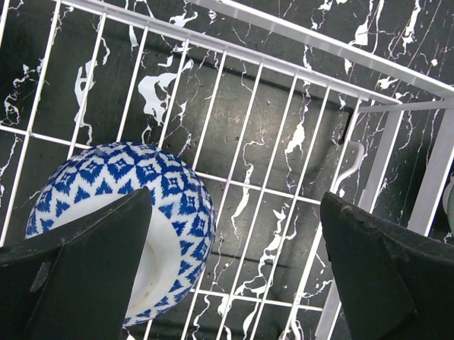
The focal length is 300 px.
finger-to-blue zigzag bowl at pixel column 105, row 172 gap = 2.6 inches
